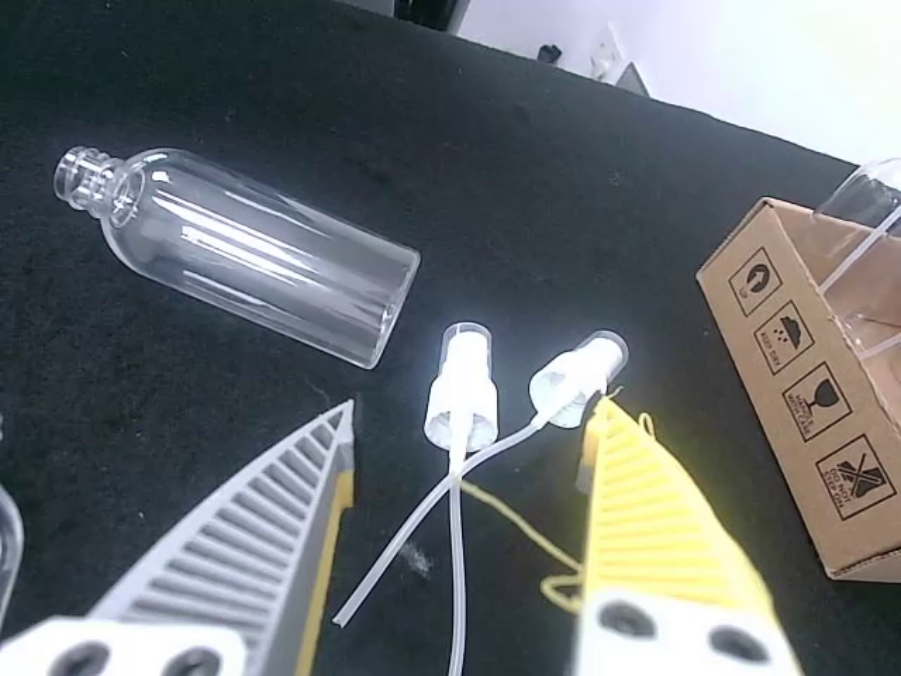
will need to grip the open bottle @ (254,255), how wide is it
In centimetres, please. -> 4.4 centimetres.
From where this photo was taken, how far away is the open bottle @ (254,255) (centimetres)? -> 20.5 centimetres.
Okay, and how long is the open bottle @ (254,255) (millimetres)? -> 122 millimetres.
